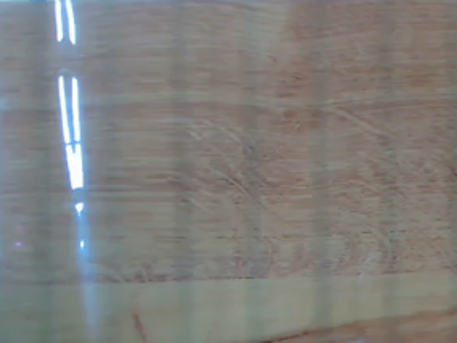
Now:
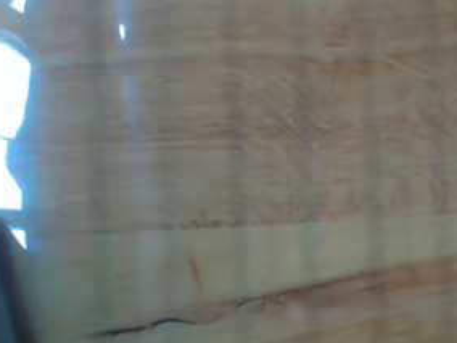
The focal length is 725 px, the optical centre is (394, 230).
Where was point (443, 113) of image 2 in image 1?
[395, 170]
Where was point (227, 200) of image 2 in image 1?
[173, 254]
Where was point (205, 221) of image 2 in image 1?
[150, 275]
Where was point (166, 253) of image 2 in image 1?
[110, 306]
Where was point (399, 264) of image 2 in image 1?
[346, 323]
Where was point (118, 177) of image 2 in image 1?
[62, 228]
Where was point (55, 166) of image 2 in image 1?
out of view
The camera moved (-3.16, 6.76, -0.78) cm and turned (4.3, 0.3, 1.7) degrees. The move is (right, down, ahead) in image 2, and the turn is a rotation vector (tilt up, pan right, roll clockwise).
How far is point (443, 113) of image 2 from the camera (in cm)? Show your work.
Match in image 1: (395, 170)
Lens distortion: small
Corrected for the turn = (395, 170) rotated by (-4.3, -0.3, -1.7) degrees = (390, 225)
Disparity in y = 225 − 113 = 112 px
Pixels from centre = 225 − 230 = -5 px
Depth = (focal length × move down − pixels from centre × move ahead) / disparity = (725 × 6.76 − (-5) × (-0.78)) / 112 = (4901 − 3.9) / 112 = 4897.1 / 112 = 43.7 cm
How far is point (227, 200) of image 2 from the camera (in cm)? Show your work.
Match in image 1: (173, 254)
Lens distortion: small
Corrected for the turn = (173, 254) rotated by (-4.3, -0.3, -1.7) degrees = (169, 315)
Disparity in y = 315 − 200 = 115 px
Pixels from centre = 315 − 230 = 85 px
Depth = (focal length × move down − pixels from centre × move ahead) / disparity = (725 × 6.76 − 85 × (-0.78)) / 115 = (4901 − (-66.3)) / 115 = 4967.3 / 115 = 43.2 cm
